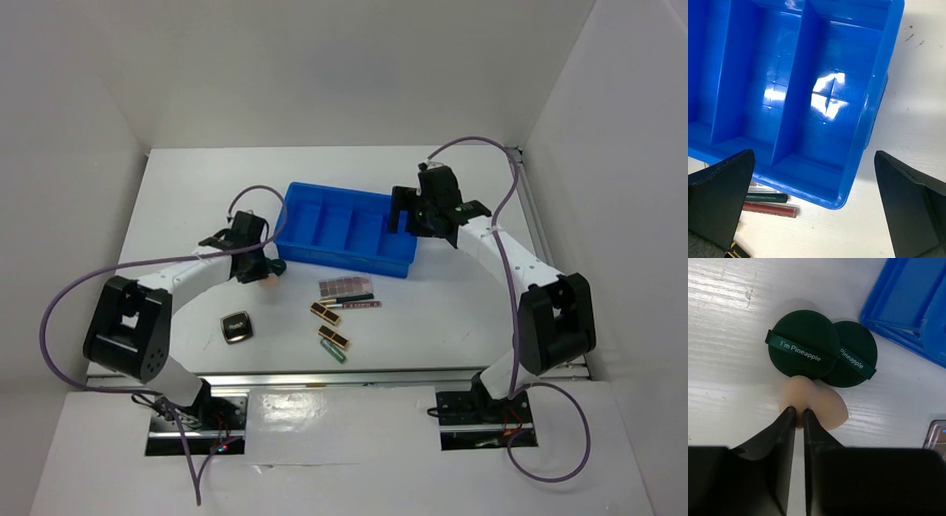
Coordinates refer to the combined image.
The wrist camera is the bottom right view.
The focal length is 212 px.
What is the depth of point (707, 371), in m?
0.158
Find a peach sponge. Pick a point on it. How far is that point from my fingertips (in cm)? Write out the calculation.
Where the fingertips would meet: pixel (798, 412), depth ≈ 14.9 cm
Peach sponge: pixel (817, 402), depth ≈ 15.5 cm
Ahead = object depth - fingertip depth = 15.5 - 14.9 = 0.6 cm
Right of the fingertips ≈ 1.4 cm
Down from the fingertips ≈ -0.7 cm
Distance = √(ahead² + right² + down²) = √(0.6² + 1.4² + (-0.7)²) = 1.7 cm
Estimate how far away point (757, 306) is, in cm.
14.6
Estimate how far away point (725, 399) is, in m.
0.168
